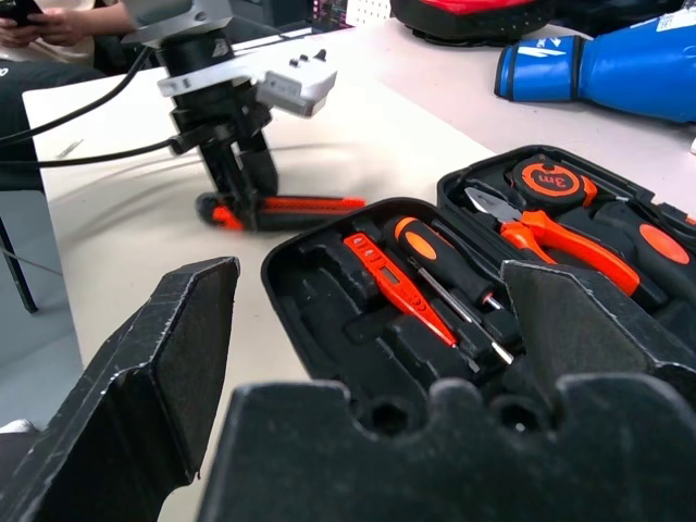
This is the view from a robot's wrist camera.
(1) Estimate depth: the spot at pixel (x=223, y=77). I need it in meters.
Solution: 0.258 m, roughly.
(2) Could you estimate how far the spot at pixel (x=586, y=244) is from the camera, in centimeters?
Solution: 27.8 cm from the camera.
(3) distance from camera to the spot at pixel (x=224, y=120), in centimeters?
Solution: Approximately 27.4 cm.
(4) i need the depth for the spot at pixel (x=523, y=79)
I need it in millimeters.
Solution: Estimated at 479 mm.
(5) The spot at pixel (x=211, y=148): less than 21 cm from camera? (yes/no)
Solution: no
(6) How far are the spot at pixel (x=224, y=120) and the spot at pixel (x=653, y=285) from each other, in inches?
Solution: They're about 11.0 in apart.
